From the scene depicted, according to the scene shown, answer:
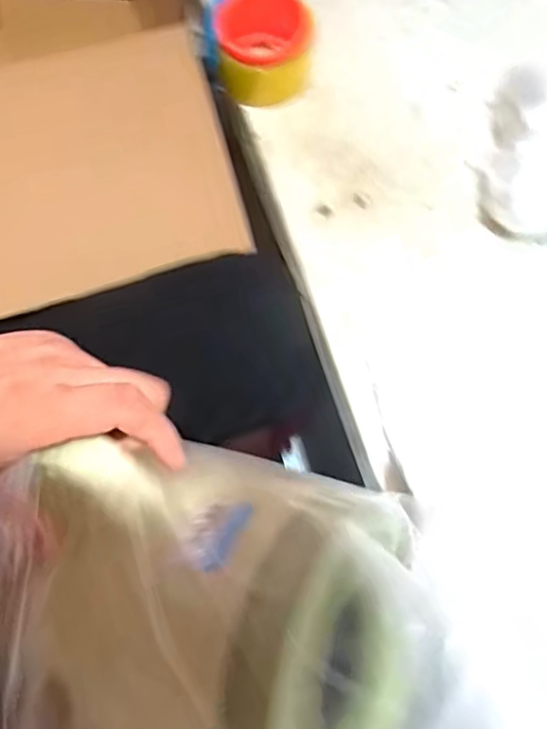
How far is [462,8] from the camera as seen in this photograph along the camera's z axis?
1.990 feet

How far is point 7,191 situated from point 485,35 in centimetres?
49.7

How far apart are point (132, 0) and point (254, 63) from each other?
55.9 cm

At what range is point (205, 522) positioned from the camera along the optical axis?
9.72 inches

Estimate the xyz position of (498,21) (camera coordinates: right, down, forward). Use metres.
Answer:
(0.221, -0.341, 0.598)

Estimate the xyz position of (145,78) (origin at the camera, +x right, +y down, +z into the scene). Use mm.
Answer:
(-115, -254, 512)

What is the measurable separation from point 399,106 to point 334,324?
222 mm

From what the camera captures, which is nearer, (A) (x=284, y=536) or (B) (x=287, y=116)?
(A) (x=284, y=536)

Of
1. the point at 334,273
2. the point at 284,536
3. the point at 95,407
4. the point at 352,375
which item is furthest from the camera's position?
the point at 334,273

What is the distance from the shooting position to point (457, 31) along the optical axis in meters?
0.591

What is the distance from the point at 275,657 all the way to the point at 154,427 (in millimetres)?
109

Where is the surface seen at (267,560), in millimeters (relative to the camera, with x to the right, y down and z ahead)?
(-3, 72, 222)

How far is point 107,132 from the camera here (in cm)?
54.5

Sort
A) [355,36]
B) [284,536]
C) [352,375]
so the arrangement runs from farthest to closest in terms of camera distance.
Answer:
[355,36]
[352,375]
[284,536]

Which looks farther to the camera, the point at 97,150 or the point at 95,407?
the point at 97,150

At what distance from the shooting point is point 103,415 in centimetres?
25.3

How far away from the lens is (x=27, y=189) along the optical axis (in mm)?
569

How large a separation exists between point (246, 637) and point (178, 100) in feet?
1.549

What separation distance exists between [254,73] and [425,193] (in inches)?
7.13

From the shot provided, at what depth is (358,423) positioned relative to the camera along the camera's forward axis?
1.466ft

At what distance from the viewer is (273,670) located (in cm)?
19.9

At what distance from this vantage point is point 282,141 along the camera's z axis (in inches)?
21.08

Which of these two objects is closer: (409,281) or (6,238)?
(409,281)
